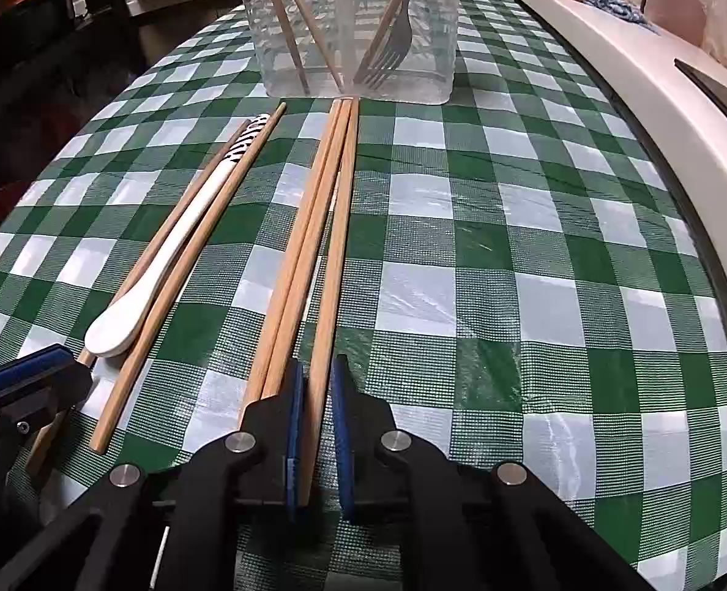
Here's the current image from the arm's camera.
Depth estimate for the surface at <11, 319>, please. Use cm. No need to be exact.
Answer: 14
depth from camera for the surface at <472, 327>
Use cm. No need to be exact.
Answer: 14
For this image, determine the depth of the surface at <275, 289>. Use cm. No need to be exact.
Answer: 15
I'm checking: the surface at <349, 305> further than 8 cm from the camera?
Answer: Yes.
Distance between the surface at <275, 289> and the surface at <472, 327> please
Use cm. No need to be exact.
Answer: 8
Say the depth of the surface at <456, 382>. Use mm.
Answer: 128
